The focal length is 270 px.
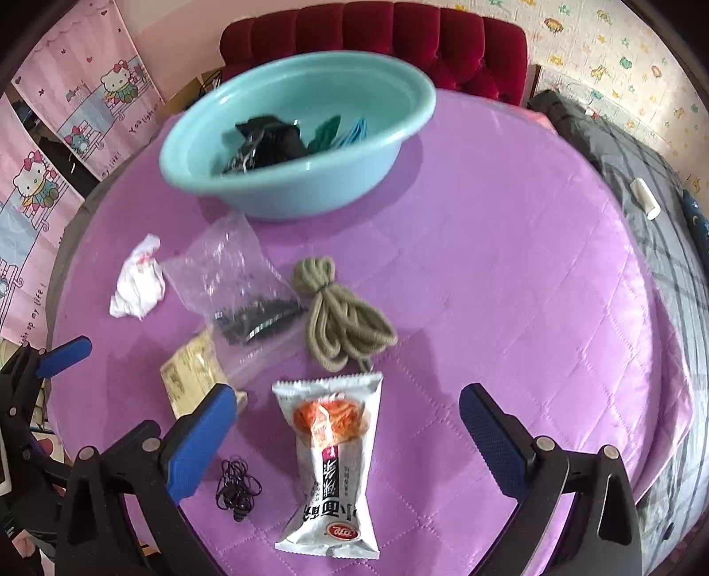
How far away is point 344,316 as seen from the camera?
0.181 m

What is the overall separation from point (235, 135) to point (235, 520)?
41.4 centimetres

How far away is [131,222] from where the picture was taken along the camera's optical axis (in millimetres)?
283

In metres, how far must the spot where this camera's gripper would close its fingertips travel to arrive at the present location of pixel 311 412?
0.048

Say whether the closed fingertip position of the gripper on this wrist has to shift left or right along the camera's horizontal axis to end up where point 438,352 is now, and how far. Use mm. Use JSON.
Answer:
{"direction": "right", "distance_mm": 64}

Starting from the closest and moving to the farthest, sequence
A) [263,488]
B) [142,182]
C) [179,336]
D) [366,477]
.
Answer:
[366,477]
[263,488]
[179,336]
[142,182]

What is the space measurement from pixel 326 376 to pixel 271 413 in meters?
0.052

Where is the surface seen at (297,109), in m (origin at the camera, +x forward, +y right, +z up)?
(0.291, -0.071, 0.266)

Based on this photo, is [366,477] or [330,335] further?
[330,335]

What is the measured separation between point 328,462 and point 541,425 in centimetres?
16.0

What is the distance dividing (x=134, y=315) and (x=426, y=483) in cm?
30.5

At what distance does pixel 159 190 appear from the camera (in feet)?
0.977

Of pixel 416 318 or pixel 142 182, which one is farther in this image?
pixel 142 182

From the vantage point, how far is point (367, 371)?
192 millimetres

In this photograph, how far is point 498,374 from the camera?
0.584ft

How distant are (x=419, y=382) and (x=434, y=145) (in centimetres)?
26.6

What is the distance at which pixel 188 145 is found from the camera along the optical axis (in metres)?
0.215

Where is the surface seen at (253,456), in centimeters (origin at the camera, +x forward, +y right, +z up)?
(18.1, -7.6, -11.6)

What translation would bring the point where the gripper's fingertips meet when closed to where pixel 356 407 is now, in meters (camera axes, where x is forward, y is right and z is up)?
(0.036, 0.003, -0.027)

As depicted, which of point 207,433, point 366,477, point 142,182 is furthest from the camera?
point 142,182

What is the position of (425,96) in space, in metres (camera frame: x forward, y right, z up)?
(0.174, 0.064, 0.179)

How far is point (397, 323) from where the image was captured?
0.204 m

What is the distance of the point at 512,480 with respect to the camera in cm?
6.2

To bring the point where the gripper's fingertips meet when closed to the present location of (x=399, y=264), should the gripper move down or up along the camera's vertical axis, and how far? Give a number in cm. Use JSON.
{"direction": "up", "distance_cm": 7.2}

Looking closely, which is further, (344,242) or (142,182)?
(142,182)

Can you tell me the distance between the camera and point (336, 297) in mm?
194

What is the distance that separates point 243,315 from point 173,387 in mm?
87
